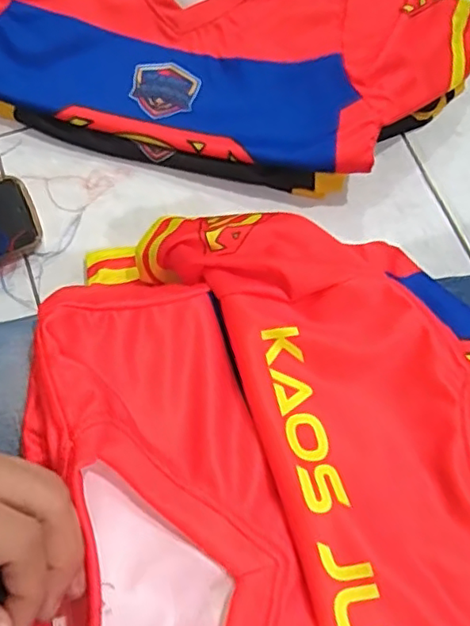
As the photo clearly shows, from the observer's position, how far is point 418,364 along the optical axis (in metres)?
0.357

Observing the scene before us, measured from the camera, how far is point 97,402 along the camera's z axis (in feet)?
1.050

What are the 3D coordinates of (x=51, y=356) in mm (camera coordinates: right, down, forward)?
(-106, 24, 334)

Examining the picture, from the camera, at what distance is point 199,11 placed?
0.574 meters

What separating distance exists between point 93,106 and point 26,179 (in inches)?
3.81

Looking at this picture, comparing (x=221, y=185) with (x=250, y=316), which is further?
(x=221, y=185)

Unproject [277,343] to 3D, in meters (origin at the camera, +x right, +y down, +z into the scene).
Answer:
(0.024, 0.017, 0.372)

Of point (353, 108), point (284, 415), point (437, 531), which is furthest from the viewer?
point (353, 108)

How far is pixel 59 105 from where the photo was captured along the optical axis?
547 mm

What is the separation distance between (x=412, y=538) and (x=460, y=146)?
41.7 cm

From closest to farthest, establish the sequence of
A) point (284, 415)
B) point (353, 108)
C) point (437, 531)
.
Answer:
point (437, 531), point (284, 415), point (353, 108)

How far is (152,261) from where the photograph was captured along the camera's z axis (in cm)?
46.4

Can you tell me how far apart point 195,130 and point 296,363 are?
0.945ft

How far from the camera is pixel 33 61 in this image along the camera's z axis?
0.543 metres

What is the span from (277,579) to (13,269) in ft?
1.173

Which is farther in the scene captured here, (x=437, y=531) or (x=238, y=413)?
(x=238, y=413)

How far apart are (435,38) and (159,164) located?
28.3cm

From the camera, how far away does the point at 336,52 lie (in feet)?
1.801

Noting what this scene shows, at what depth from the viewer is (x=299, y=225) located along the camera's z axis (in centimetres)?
42.8

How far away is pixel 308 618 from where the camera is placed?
0.305 metres

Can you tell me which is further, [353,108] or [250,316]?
[353,108]

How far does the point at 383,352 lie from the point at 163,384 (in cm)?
13.0

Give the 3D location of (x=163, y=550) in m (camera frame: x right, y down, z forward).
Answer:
(-0.039, 0.122, 0.323)
